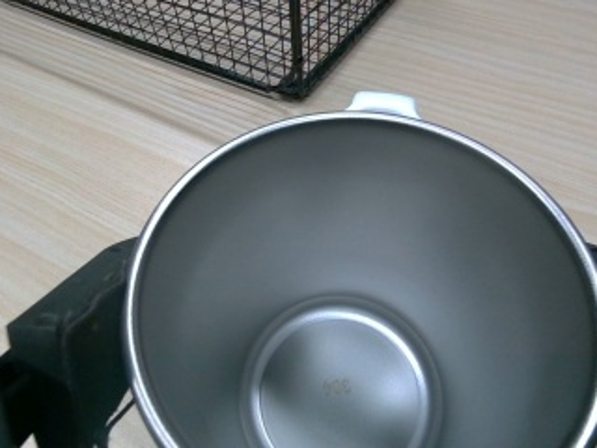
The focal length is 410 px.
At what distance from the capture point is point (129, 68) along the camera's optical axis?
0.29 meters

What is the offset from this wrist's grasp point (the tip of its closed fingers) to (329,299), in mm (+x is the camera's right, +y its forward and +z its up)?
(-5, -12, -12)

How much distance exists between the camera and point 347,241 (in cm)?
9.4

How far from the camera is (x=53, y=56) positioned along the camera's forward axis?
304 millimetres

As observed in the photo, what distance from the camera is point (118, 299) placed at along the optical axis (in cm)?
6.9

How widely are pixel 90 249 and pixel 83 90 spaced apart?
0.443 feet

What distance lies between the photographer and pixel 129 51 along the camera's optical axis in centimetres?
30.4

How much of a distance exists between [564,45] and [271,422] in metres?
0.33

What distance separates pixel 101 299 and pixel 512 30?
0.34 m

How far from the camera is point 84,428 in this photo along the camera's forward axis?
0.06m

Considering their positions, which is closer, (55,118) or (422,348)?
(422,348)

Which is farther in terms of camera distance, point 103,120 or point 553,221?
point 103,120

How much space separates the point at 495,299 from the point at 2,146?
0.920 feet

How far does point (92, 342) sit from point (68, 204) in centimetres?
18.3

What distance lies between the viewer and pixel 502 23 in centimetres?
30.9

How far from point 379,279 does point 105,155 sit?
201 mm

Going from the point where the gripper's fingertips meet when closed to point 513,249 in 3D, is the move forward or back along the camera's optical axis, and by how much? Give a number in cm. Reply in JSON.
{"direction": "back", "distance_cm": 3.5}

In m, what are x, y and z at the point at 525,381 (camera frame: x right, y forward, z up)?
(0.042, 0.073, -0.029)

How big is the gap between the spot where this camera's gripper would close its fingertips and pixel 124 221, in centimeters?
14.2

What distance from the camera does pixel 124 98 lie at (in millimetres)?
270

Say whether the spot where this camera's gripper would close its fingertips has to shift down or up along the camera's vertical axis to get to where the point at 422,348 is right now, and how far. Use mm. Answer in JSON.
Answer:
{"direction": "down", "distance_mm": 23}

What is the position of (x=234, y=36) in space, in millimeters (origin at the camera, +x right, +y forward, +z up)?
(-48, 307, 142)

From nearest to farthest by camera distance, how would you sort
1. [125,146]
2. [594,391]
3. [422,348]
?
1. [594,391]
2. [422,348]
3. [125,146]

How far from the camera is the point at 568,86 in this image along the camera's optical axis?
26.1 centimetres

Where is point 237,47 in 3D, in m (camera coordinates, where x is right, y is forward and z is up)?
(-0.044, 0.298, 0.129)

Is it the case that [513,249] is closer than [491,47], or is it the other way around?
[513,249]

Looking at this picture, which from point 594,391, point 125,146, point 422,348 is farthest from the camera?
point 125,146
